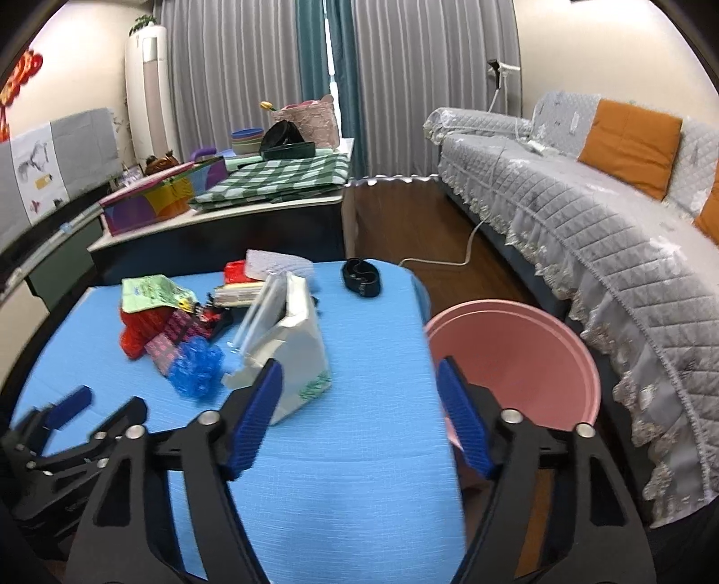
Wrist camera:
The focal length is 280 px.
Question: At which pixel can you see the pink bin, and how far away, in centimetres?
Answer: (512, 355), 39.0cm

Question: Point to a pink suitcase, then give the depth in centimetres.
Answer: I don't see a pink suitcase.

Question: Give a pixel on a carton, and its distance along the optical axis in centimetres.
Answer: (297, 355), 19.9cm

